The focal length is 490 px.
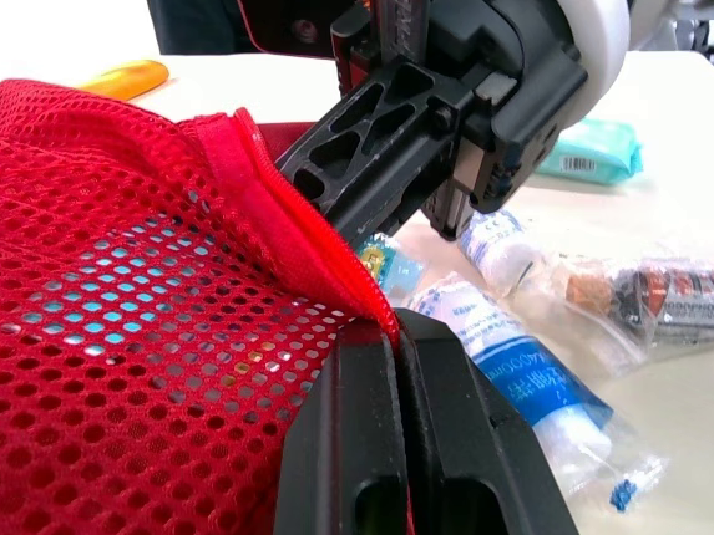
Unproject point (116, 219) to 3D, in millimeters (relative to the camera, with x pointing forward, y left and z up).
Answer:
(113, 57, 11)

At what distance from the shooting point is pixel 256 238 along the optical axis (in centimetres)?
10.7

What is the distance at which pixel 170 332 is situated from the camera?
0.316 feet

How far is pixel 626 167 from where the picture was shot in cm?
30.4

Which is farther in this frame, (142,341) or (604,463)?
(604,463)

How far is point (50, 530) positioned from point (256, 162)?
0.075 metres

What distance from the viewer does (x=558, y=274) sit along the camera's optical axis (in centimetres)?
23.4

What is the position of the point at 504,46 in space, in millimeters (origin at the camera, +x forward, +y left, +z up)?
(107, -32, 48)

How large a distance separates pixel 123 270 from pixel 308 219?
4.3 centimetres

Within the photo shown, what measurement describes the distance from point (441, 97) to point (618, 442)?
0.444ft

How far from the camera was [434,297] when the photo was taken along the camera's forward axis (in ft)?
0.676

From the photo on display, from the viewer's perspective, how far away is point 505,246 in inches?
9.47

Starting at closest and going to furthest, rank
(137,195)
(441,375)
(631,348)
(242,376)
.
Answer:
1. (441,375)
2. (242,376)
3. (137,195)
4. (631,348)

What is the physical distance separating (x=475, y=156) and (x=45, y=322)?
0.320 feet

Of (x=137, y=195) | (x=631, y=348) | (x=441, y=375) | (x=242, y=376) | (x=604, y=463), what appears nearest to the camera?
(x=441, y=375)

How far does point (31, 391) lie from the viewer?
0.080 meters

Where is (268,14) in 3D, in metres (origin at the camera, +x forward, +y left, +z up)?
(0.143, 0.026, 0.074)

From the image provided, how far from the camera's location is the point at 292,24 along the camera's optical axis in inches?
5.66

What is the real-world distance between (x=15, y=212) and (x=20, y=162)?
0.019 meters

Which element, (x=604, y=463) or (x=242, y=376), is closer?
(x=242, y=376)

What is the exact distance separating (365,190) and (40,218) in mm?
76

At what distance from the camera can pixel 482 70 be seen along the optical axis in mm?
109
